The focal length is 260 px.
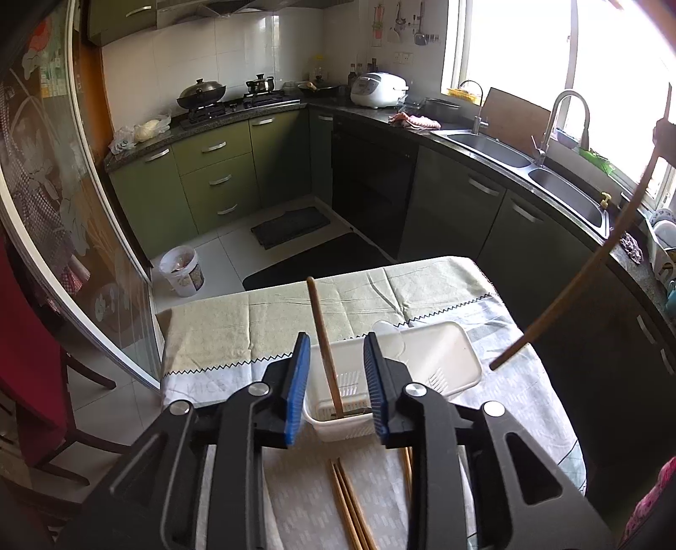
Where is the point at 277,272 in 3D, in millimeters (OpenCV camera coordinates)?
(-327, -27, 1449)

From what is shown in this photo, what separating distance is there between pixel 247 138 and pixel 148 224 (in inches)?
31.29

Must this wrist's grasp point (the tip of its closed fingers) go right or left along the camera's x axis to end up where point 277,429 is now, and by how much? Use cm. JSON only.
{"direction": "left", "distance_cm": 1.7}

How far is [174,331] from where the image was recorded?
1.217ft

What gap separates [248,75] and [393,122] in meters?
1.321

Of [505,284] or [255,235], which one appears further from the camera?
[255,235]

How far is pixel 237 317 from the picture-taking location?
1.308 ft

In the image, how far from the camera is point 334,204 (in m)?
1.686

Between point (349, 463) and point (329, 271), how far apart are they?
1219mm

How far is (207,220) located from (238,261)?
0.365 meters

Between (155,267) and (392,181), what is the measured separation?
1567 mm

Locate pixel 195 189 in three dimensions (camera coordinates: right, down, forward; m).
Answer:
(-0.841, -0.527, 1.336)

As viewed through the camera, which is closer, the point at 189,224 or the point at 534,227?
the point at 534,227

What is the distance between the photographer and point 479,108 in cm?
102.7

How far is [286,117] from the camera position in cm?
135.6

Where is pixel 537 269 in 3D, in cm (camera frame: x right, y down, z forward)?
(69.0, -2.8, 69.5)

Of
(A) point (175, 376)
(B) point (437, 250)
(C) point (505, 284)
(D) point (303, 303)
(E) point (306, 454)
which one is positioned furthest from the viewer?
(B) point (437, 250)

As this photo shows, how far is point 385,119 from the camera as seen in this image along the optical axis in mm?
1018

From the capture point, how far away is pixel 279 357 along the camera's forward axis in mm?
355

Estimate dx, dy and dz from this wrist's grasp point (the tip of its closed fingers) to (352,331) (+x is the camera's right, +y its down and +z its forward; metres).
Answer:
(0.026, 0.046, 0.256)

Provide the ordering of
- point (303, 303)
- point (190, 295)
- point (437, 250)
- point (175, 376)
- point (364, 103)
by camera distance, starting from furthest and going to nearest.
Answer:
point (190, 295) > point (364, 103) > point (437, 250) > point (303, 303) > point (175, 376)

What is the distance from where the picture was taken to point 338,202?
5.375 ft

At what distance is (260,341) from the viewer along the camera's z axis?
0.371 meters

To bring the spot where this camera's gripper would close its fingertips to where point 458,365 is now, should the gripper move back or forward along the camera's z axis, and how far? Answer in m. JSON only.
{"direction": "forward", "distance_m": 0.061}

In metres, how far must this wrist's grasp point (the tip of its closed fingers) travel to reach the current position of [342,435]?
0.176

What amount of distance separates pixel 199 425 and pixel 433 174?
1065 mm
